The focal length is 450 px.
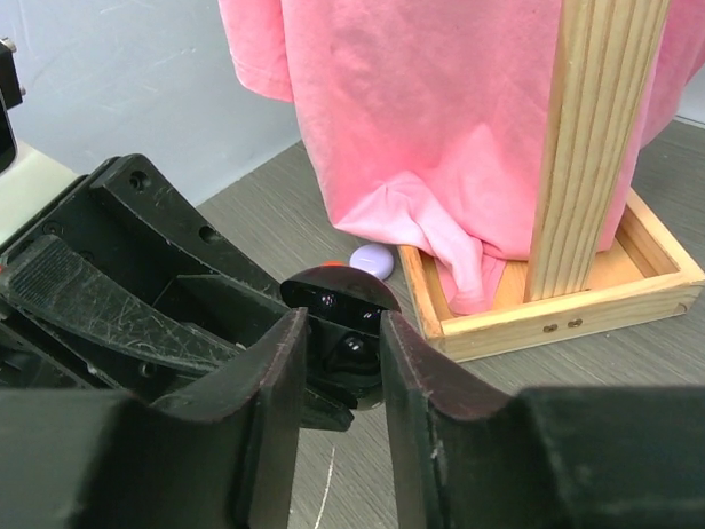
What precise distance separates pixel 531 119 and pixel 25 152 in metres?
0.353

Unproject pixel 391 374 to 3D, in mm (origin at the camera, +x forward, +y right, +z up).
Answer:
(101, 9, -25)

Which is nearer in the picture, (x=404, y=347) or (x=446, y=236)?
(x=404, y=347)

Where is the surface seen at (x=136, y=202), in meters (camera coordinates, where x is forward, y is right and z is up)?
(0.163, -0.079, 0.023)

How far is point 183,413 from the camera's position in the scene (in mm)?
68

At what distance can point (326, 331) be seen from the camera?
15.4cm

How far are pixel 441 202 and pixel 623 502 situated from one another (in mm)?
469

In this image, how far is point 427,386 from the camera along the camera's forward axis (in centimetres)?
8.3

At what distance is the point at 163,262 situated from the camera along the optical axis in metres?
0.181

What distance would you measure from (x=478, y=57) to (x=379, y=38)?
0.277ft

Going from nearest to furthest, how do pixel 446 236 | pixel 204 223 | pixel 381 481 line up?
pixel 204 223 → pixel 381 481 → pixel 446 236

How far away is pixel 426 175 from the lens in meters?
0.499

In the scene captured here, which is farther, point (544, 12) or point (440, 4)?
point (440, 4)

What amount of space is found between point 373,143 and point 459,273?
0.154 m

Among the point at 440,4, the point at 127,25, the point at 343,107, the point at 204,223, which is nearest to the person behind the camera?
the point at 204,223

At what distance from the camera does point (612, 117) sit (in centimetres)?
25.2

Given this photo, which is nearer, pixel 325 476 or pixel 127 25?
pixel 325 476

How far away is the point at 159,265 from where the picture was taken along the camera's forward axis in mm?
184

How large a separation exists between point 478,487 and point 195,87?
0.666 m

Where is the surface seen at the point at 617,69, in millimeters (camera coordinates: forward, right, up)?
(232, 137, 101)

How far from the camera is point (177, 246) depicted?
0.551ft

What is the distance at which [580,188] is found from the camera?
0.291 metres

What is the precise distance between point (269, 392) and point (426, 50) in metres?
0.357
